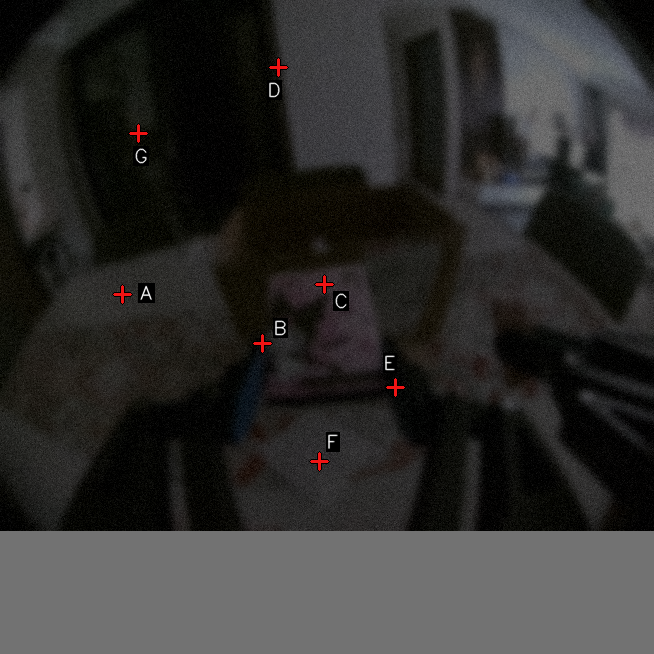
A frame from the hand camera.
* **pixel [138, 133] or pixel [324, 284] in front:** pixel [324, 284]
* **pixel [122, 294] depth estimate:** 45.2 centimeters
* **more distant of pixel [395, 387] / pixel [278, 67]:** pixel [278, 67]
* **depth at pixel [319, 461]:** 18.9 centimeters
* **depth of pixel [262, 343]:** 10.8 centimeters
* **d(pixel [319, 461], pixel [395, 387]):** 16.8 centimeters
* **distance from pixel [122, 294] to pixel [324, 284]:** 57.7 centimeters
